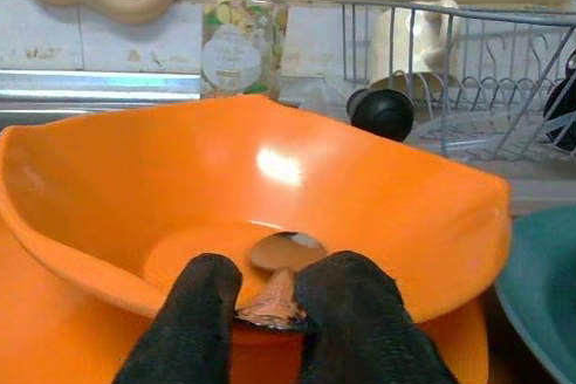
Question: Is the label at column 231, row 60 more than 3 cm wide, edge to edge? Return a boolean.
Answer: True

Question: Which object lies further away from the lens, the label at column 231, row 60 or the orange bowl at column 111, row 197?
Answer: The label

